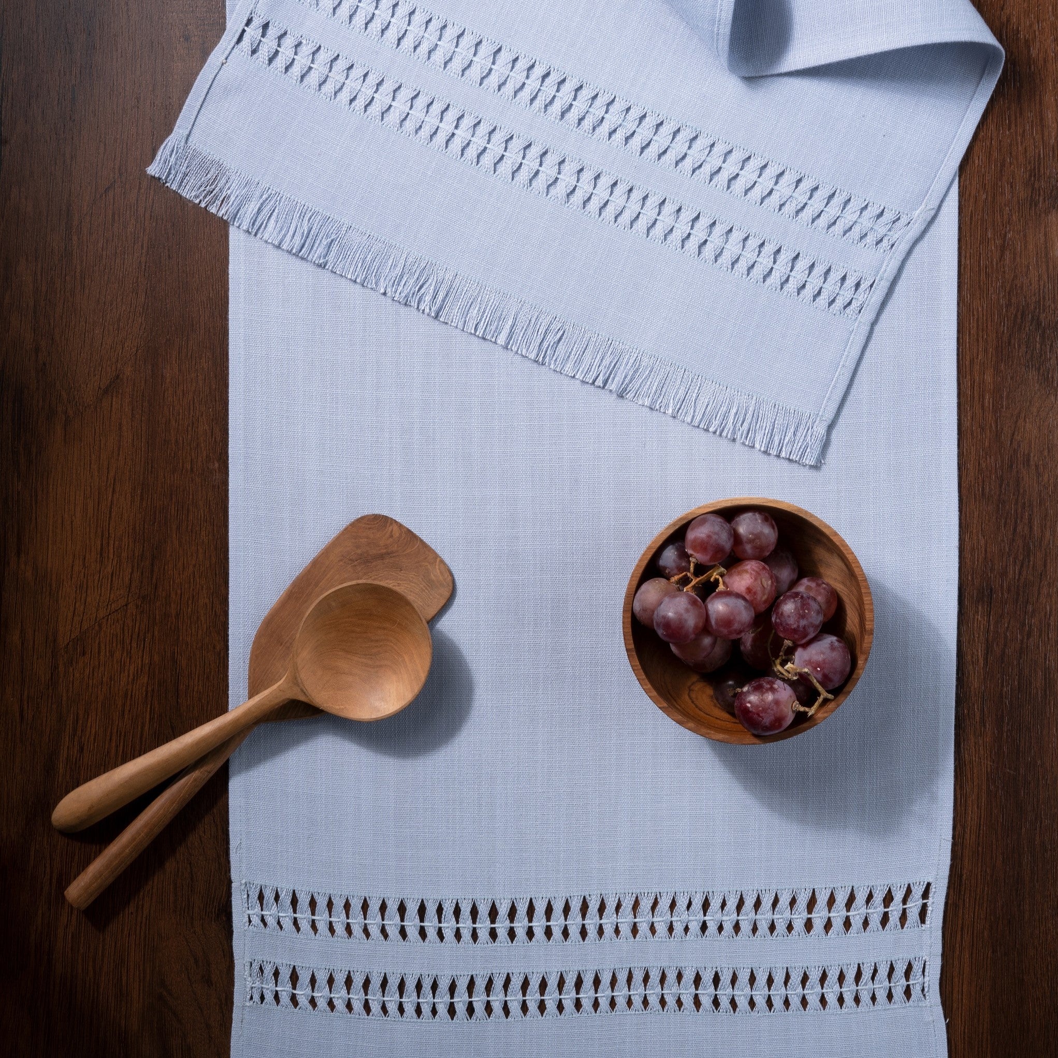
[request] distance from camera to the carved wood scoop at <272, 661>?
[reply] 596 millimeters
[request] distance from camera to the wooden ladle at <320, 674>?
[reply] 585 millimeters
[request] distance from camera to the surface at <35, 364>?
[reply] 608 millimeters
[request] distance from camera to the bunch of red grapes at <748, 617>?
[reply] 528 millimeters
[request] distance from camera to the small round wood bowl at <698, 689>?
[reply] 568 millimeters
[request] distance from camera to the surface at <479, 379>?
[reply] 602 millimeters
